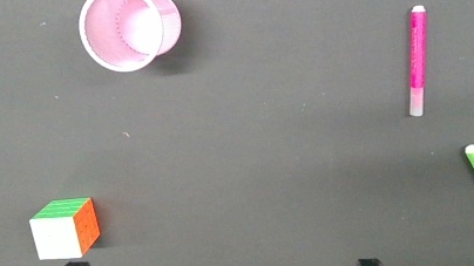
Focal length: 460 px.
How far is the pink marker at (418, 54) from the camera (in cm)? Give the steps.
True size ≈ 13.2 cm
Edges: (417, 115), (419, 6)
Size in pixels = √((419 - 417)² + (115 - 6)²) = 109 px
Distance = focal length × true size / size in pixels = 460 × 13.2 / 109 = 55.7 cm
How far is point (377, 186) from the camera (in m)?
0.603
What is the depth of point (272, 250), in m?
0.642
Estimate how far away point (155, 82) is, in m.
0.591
